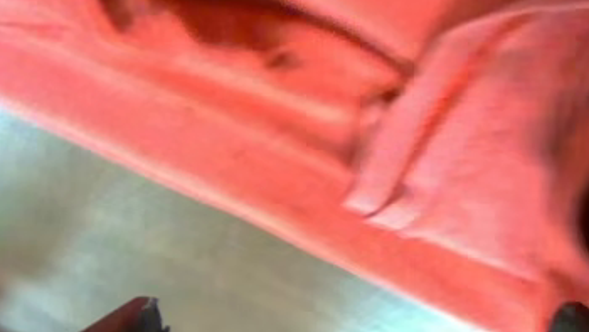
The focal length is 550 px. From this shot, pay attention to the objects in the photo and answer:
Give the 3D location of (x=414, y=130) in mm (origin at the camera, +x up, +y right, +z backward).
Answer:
(8, 29, -127)

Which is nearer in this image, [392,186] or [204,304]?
[392,186]

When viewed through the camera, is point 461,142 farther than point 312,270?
No

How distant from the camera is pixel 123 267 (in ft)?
0.762

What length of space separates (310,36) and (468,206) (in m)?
0.059

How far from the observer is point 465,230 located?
0.144m

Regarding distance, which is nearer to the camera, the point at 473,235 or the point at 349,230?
the point at 473,235

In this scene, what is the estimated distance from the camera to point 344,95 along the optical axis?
5.48 inches

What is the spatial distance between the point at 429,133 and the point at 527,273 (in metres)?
0.053

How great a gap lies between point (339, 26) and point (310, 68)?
15mm

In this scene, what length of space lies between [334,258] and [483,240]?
0.050m

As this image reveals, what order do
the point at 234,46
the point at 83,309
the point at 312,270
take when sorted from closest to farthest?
the point at 234,46
the point at 312,270
the point at 83,309

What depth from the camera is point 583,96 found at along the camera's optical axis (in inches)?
4.16

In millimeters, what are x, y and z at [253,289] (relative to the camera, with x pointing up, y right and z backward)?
(-46, -15, -214)

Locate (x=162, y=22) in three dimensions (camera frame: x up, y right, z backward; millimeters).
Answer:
(34, -31, -131)

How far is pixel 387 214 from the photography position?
0.146 meters

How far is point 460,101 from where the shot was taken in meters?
0.120

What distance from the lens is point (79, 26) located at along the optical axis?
0.135 metres

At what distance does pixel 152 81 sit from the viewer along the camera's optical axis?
15.8 cm

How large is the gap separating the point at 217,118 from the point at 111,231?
0.290ft

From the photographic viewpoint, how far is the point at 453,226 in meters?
0.144

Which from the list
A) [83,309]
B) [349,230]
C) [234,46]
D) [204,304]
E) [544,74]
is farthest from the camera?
[83,309]

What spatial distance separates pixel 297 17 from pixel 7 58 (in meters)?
0.099
